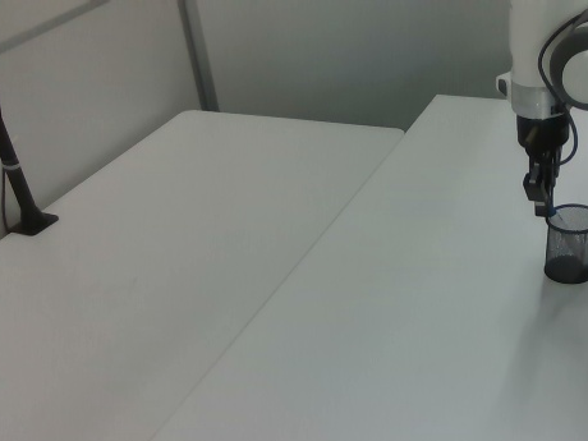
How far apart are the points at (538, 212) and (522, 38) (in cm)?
28.5
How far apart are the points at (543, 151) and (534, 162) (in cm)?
2.4
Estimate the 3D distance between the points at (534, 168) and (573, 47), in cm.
23.5
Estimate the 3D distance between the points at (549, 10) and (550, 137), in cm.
18.1
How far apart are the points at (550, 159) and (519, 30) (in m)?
0.206
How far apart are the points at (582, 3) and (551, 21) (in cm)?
4.3
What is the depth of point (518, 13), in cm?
100.0
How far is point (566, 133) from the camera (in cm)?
111.5
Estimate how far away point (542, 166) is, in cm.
112.7
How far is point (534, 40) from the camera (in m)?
1.006
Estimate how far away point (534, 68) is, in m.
1.034
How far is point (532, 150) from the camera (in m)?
1.120
